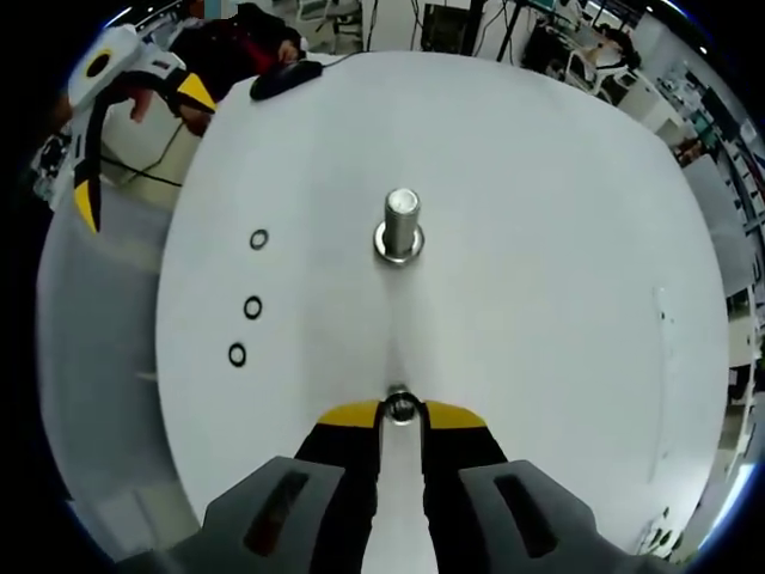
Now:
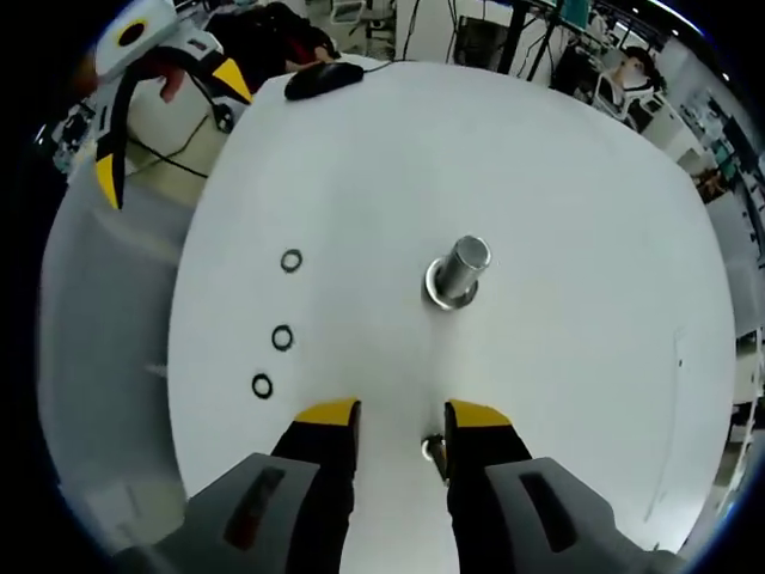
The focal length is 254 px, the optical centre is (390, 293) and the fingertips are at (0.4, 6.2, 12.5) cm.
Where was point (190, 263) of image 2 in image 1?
[172, 258]
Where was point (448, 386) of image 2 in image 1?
[407, 340]
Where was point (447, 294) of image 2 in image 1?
[396, 250]
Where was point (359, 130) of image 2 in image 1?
[318, 121]
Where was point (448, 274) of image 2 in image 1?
[391, 229]
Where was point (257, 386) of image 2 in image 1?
[233, 355]
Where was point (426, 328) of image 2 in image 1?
[379, 285]
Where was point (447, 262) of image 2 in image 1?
[385, 217]
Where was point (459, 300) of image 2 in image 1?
[407, 254]
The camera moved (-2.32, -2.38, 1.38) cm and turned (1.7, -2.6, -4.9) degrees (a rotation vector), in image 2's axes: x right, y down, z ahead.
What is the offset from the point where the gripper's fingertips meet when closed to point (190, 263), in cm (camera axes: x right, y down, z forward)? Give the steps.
Same point in image 1: (172, 258)
Lens distortion: too large to triangulate
Depth ≈ 18.8 cm
Right of the camera ≈ -19.4 cm
Down from the camera ≈ -2.8 cm
Offset = (right, down, depth) - fingertips = (-19.4, -2.8, 18.8) - (0.4, 6.2, 12.5) = (-19.8, -9.0, 6.3) cm
Between the fingers? no
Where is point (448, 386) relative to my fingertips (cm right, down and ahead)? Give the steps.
Same point in image 1: (407, 340)
Lens distortion: too large to triangulate
Depth ≈ 16.1 cm
Right of the camera ≈ 3.9 cm
Down from the camera ≈ 6.4 cm
Offset = (right, down, depth) - fingertips = (3.9, 6.4, 16.1) - (0.4, 6.2, 12.5) = (3.5, 0.2, 3.6) cm
Between the fingers? no
